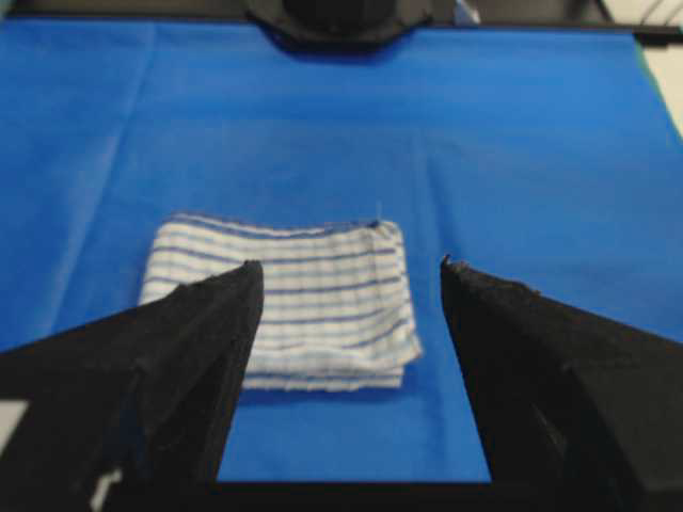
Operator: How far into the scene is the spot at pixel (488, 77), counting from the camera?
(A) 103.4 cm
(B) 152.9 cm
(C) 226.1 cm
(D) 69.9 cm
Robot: D
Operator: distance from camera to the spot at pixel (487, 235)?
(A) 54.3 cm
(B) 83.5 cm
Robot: A
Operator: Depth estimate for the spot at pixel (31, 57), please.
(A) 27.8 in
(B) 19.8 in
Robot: A
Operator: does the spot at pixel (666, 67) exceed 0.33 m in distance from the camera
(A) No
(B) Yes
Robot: B
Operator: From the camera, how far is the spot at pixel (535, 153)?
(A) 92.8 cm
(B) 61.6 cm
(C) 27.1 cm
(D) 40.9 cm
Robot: B
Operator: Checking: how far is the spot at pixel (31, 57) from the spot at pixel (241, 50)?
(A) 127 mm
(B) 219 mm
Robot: B
